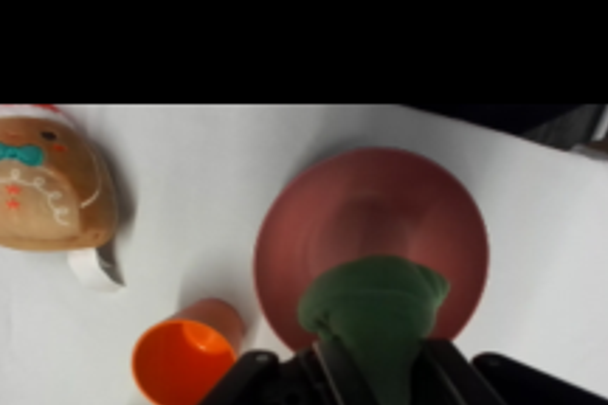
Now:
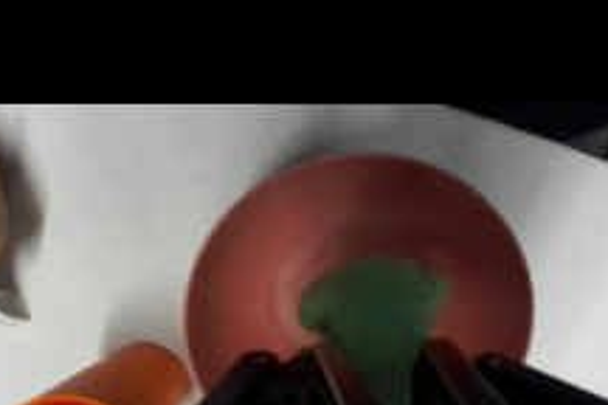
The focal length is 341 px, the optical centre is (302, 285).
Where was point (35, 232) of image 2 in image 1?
[129, 219]
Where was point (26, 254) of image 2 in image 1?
[123, 236]
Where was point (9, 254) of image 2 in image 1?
[113, 236]
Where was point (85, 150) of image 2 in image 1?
[168, 156]
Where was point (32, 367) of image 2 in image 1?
[126, 322]
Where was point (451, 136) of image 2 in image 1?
[434, 133]
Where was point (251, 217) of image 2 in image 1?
[297, 197]
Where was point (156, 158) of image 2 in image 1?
[219, 160]
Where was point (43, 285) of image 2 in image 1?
[136, 258]
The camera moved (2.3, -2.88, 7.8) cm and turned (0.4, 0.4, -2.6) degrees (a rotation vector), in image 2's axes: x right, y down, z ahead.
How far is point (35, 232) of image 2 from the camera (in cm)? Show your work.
Same point in image 1: (129, 219)
Lens distortion: small
With the camera's turn undone = (129, 219) rotated by (-0.4, -0.4, 2.6) degrees = (129, 213)
Disparity in x = 129 - 35 = 94 px
Pixels from centre = 129 - 302 = -173 px
Depth = (focal length * move right - pixels from centre * move ahead) / disparity = (341 * 2.3 - (-173) * 7.8) / 94 = (784.3 - (-1349.4)) / 94 = 2133.7 / 94 = 22.7 cm
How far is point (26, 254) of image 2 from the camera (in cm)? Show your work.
Same point in image 1: (123, 236)
Lens distortion: small
With the camera's turn undone = (123, 236) rotated by (-0.4, -0.4, 2.6) degrees = (123, 230)
Disparity in x = 123 - 26 = 97 px
Pixels from centre = 123 - 302 = -179 px
Depth = (focal length * move right - pixels from centre * move ahead) / disparity = (341 * 2.3 - (-179) * 7.8) / 97 = (784.3 - (-1396.2)) / 97 = 2180.5 / 97 = 22.5 cm
